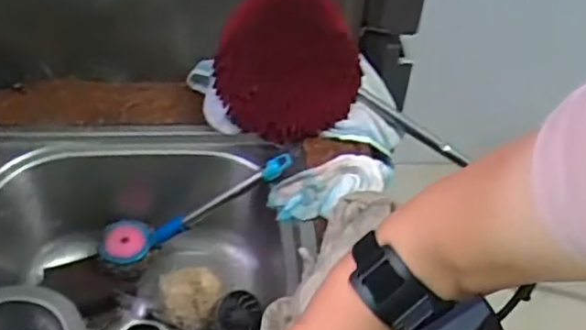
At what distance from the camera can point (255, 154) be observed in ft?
2.543

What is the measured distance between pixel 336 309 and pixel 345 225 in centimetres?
21.9

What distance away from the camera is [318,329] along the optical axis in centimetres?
40.2

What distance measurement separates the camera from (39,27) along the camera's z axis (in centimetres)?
78.8

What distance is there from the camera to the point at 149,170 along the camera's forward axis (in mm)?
812

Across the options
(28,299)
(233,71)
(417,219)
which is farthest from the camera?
(233,71)

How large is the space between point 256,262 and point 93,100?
290 millimetres

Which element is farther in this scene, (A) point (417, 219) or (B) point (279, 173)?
(B) point (279, 173)

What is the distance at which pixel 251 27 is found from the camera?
2.285ft

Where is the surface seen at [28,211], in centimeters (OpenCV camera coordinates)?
(-31.3, 5.5, 73.6)

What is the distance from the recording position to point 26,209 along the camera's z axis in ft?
2.404

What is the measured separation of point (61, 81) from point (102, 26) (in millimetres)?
91

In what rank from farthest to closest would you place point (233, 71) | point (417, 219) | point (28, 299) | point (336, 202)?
point (233, 71), point (336, 202), point (28, 299), point (417, 219)

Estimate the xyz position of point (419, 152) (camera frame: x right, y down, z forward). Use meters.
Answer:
(0.170, -0.017, 0.834)

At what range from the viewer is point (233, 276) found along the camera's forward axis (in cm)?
79.0

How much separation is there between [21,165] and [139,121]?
0.479ft

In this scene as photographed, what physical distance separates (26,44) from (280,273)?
438 millimetres

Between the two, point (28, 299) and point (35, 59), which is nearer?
point (28, 299)

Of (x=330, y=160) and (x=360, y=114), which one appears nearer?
(x=330, y=160)

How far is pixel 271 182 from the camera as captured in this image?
73.2 cm

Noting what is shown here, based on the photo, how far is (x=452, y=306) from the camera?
0.381 metres

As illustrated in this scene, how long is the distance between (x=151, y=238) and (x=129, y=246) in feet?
0.098

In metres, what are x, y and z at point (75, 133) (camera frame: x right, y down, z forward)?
(-0.266, -0.039, 0.758)
